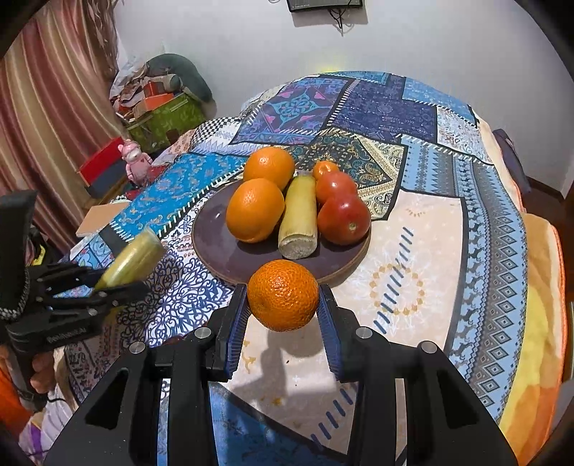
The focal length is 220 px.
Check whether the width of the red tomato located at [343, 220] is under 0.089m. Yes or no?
yes
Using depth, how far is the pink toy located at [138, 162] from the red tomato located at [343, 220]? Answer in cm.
96.6cm
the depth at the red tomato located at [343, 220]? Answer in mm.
188mm
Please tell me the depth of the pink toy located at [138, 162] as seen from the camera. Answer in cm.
79.6cm
